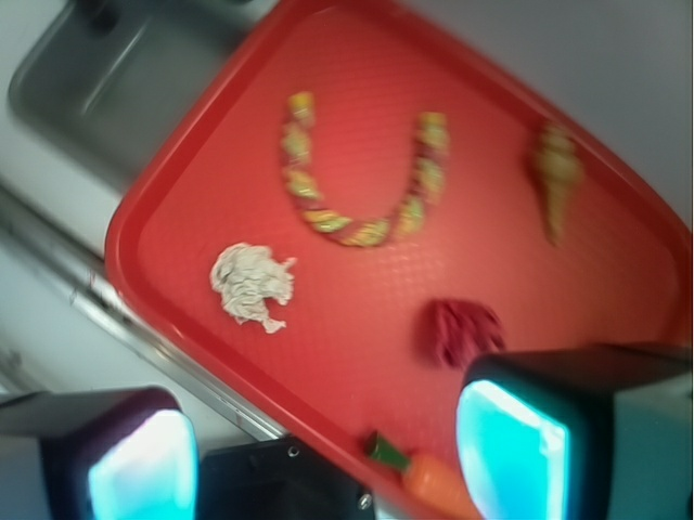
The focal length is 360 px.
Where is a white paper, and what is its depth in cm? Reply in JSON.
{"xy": [252, 285], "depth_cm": 21.1}
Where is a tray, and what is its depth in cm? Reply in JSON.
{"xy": [607, 218], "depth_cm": 26.1}
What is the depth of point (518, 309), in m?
0.257
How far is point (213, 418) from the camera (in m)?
0.253
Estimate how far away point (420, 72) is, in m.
0.260
